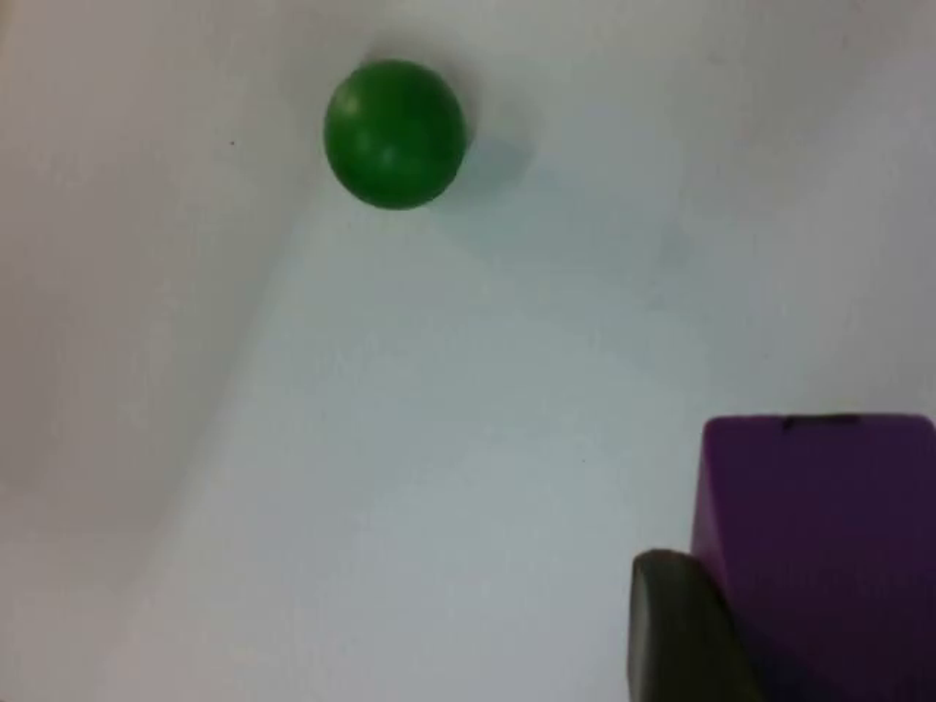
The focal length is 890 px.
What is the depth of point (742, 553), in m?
0.109
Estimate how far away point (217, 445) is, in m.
0.334
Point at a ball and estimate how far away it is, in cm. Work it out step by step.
Location: (395, 120)
Edges: (396, 60), (396, 208)
Size in the image = 208 - 60 = 148 px
Physical size ≈ 4.3 cm
Distance = focal length · physical size / size in the image = 890 · 4.3 / 148 = 25.9 cm
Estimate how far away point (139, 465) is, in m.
0.341
